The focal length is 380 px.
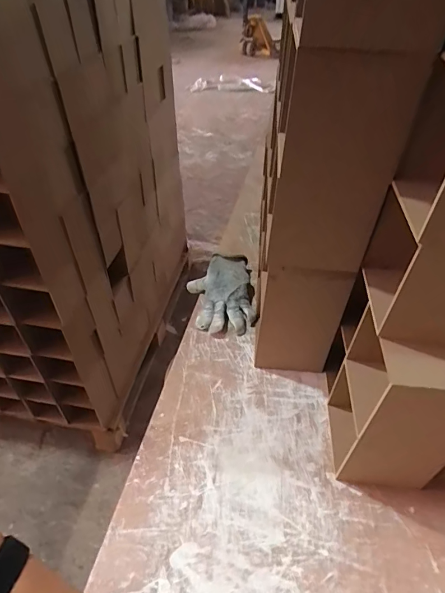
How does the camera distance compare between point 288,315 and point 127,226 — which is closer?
point 288,315

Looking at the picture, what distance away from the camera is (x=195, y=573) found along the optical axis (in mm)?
418

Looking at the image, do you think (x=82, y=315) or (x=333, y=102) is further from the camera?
(x=82, y=315)

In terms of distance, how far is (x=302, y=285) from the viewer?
489 millimetres

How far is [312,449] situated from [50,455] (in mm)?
1031

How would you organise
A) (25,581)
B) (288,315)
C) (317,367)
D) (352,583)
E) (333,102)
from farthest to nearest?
(317,367), (288,315), (352,583), (333,102), (25,581)

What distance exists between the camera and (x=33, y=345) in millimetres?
911

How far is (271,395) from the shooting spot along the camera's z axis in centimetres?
58.0

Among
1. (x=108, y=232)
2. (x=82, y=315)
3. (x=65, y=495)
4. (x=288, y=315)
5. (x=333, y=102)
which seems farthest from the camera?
(x=65, y=495)

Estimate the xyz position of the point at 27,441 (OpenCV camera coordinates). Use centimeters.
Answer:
(-64.4, 48.0, 126.9)

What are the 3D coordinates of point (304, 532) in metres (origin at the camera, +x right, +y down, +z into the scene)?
(0.096, 0.275, 0.448)

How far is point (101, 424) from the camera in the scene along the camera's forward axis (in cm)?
112.8

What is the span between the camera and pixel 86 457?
122.1cm

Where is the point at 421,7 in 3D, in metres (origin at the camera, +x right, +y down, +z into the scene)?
(0.140, -0.203, 0.271)

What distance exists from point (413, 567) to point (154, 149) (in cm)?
137.6

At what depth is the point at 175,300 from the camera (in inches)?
65.70

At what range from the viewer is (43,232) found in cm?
69.7

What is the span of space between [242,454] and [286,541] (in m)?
0.112

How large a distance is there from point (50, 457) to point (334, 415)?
3.429 ft

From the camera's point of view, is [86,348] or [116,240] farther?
[116,240]

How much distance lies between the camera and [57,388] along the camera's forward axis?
103.3 cm

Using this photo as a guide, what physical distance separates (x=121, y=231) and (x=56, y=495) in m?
0.814

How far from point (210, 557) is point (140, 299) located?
2.957ft
